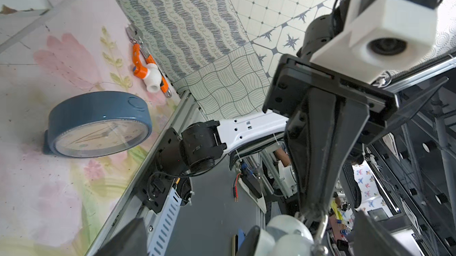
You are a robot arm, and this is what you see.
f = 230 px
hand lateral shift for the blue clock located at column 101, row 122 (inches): left by 7
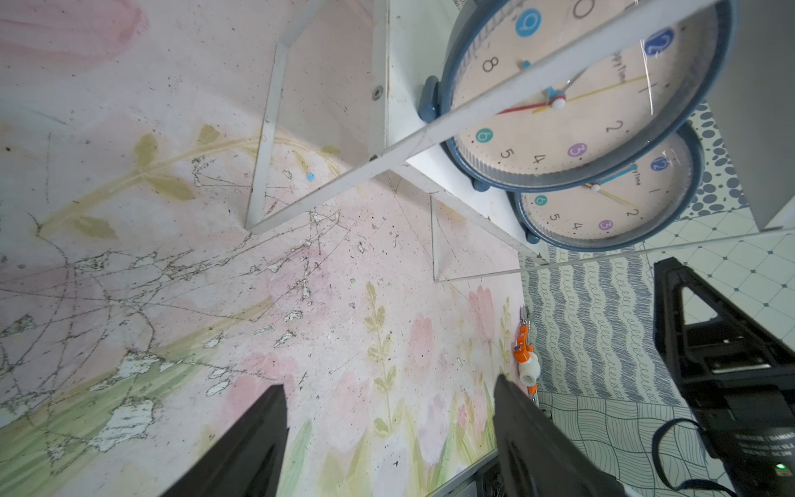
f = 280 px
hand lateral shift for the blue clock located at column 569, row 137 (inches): right by 4
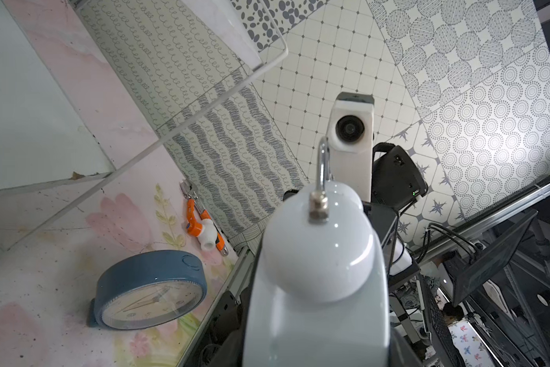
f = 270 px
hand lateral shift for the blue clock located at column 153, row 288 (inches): left by 7
